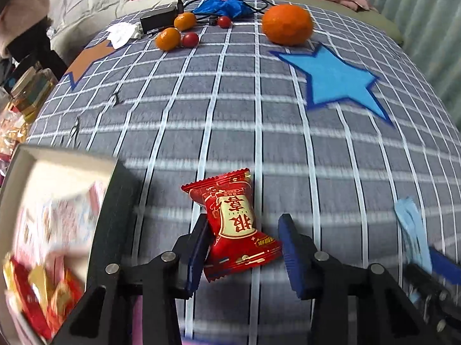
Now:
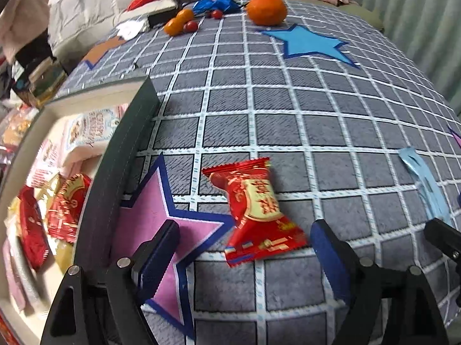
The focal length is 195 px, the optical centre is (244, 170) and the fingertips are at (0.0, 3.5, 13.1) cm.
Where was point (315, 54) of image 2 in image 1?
[346, 101]
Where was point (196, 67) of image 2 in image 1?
[190, 118]
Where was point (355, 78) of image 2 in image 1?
[390, 146]
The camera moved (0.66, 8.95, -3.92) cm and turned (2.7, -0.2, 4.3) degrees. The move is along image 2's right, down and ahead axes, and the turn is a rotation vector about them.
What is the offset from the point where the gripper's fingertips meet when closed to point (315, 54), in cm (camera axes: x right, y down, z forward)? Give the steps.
Match in image 1: (346, 101)
Lens distortion: too large to triangulate
Depth by eye: about 22.6 cm
Right of the camera: about 9.9 cm
Down from the camera: about -16.5 cm
Offset = (right, down, depth) - fingertips = (9.9, -16.5, 22.6) - (0.0, 3.5, 13.1) = (9.9, -20.0, 9.5) cm
Between the fingers? no
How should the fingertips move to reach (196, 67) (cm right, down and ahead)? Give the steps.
Match in image 1: (190, 118)
Lens distortion: too large to triangulate
Depth by eye: about 20.3 cm
Right of the camera: about -5.7 cm
Down from the camera: about -12.3 cm
Offset = (right, down, depth) - fingertips = (-5.7, -12.3, 20.3) - (0.0, 3.5, 13.1) = (-5.7, -15.8, 7.2) cm
Between the fingers? no
